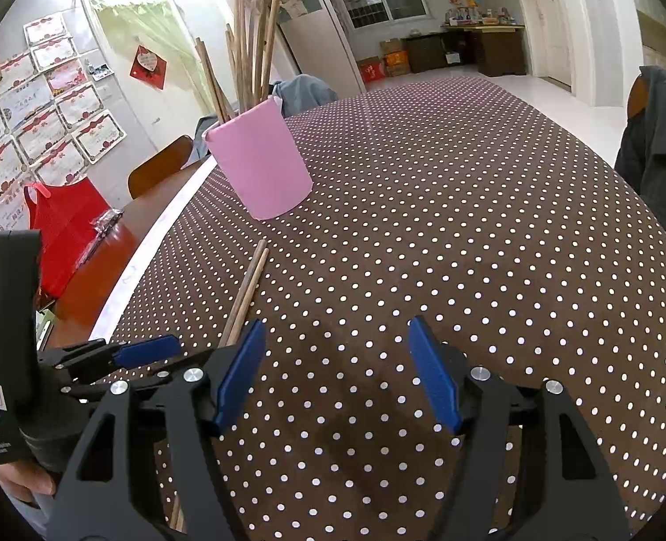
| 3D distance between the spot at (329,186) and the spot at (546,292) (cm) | 23.3 |
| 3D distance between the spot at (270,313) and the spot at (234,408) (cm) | 12.5 |
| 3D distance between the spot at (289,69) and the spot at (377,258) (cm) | 322.2 |
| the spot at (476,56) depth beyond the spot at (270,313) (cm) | 214.3 |
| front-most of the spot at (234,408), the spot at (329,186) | spot at (234,408) |
